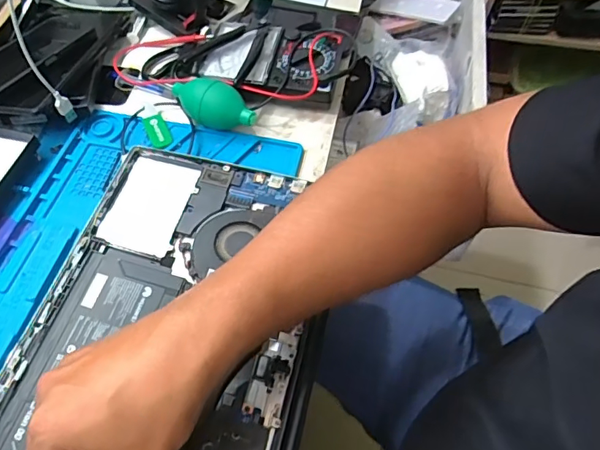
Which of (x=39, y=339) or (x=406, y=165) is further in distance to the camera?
(x=39, y=339)

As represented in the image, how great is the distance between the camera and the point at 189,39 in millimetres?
587

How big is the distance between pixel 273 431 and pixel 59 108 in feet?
1.228

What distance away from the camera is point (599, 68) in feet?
4.265

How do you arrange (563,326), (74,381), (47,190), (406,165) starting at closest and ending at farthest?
(74,381)
(563,326)
(406,165)
(47,190)

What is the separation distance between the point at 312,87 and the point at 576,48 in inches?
39.95

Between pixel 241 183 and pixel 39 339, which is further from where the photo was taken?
pixel 241 183

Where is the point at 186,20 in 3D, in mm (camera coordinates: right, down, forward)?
(-146, -261, 588)

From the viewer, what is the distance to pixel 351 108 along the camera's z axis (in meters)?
0.691

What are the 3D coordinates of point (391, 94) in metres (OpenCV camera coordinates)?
(0.111, -0.168, 0.641)

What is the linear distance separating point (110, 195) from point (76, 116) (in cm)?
11.5

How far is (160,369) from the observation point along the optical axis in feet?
0.859

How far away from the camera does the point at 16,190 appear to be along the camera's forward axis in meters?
0.451

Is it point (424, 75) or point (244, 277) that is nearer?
point (244, 277)

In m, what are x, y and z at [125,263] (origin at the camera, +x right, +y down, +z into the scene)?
(-0.152, 0.034, 0.404)

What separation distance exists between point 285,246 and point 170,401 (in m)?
0.112

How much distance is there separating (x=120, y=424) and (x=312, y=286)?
132 mm

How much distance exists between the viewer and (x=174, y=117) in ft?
1.756

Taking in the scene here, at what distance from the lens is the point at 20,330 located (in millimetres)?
375

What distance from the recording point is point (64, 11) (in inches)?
23.80

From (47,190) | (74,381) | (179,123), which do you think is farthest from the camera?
(179,123)

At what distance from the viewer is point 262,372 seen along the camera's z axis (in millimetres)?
370

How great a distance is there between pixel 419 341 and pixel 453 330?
0.042m
